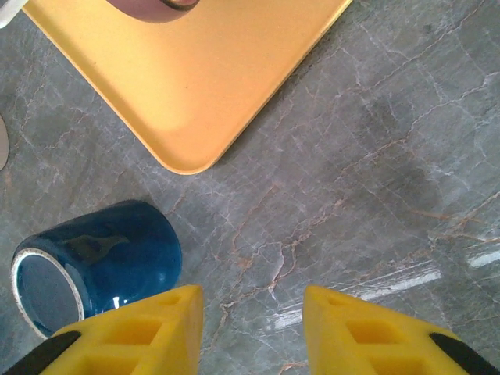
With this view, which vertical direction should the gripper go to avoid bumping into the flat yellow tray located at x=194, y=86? down
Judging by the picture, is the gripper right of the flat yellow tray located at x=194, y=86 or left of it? right
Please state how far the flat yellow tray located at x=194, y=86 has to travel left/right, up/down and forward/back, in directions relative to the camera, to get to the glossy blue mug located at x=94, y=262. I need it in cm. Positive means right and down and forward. (-5.8, 11.8, -2.6)
